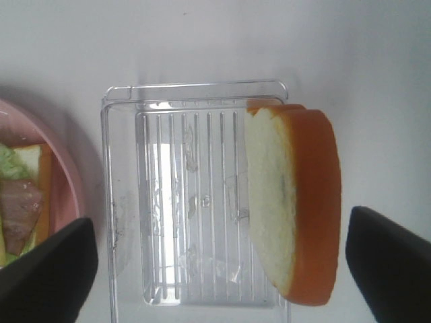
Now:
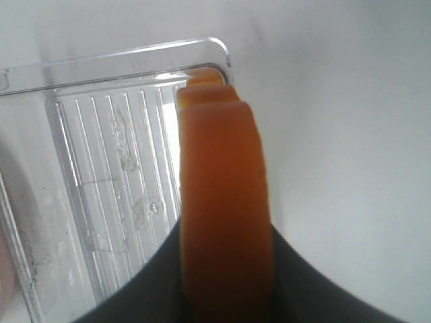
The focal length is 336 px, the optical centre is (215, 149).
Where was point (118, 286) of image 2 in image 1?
[163, 265]
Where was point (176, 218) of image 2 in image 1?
[222, 211]
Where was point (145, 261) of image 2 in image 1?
[189, 246]
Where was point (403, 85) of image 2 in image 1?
[396, 126]
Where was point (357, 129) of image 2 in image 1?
[363, 153]
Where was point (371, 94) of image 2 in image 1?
[374, 130]
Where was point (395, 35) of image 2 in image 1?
[392, 92]
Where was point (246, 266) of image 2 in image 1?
moved
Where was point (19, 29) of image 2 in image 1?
[126, 63]
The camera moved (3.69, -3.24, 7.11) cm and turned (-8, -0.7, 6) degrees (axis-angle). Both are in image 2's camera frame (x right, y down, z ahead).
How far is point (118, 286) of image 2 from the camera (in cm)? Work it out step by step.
In image 1: (163, 265)
Lens distortion: small
Without the rotation = (163, 265) rotated by (8, 0.7, -6) degrees = (179, 219)
Parallax in y = 219 − 286 = -67 px
Pixels from centre = 219 − 149 = 70 px
Depth = (focal length × move down − pixels from centre × move ahead) ÷ parallax = (336 × (-3.24) − 70 × 7.11) ÷ (-67) = (-1088.64 − 497.7) ÷ (-67) = -1586.34 ÷ (-67) = 23.7 cm
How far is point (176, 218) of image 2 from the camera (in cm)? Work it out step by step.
In image 1: (222, 211)
Lens distortion: small
Without the rotation = (222, 211) rotated by (8, 0.7, -6) degrees = (230, 162)
Parallax in y = 162 − 218 = -56 px
Pixels from centre = 162 − 149 = 13 px
Depth = (focal length × move down − pixels from centre × move ahead) ÷ parallax = (336 × (-3.24) − 13 × 7.11) ÷ (-56) = (-1088.64 − 92.43) ÷ (-56) = -1181.07 ÷ (-56) = 21.1 cm
